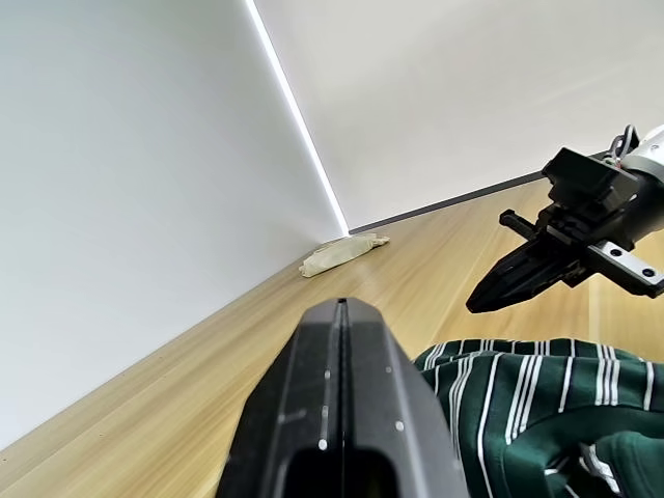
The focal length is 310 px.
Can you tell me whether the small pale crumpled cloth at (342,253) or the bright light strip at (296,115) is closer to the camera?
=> the small pale crumpled cloth
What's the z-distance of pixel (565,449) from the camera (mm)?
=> 169 mm
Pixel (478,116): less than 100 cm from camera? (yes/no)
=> yes
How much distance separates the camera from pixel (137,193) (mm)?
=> 670 mm
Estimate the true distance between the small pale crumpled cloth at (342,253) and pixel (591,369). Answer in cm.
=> 60.4 cm
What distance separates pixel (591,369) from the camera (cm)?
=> 19.3 cm
